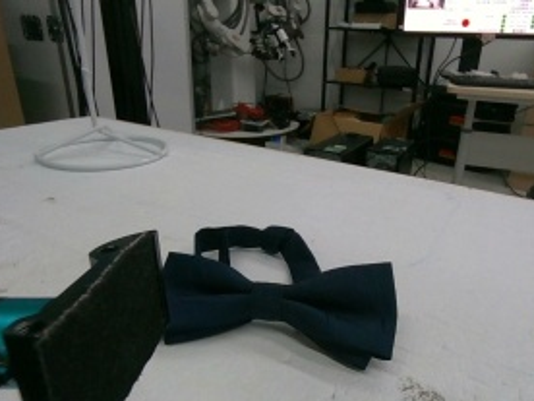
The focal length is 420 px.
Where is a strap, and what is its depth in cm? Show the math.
Pixel: (277, 239)
Edge pixels: (198, 231), (316, 261)
Size in pixels = √((316 - 198)² + (261 - 231)²) = 122 px
True size ≈ 7.7 cm
Distance = focal length · true size / size in pixels = 420 · 7.7 / 122 = 26.5 cm
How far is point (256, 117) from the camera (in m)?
3.06
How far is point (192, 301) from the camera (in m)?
0.20
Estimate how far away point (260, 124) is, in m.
3.06
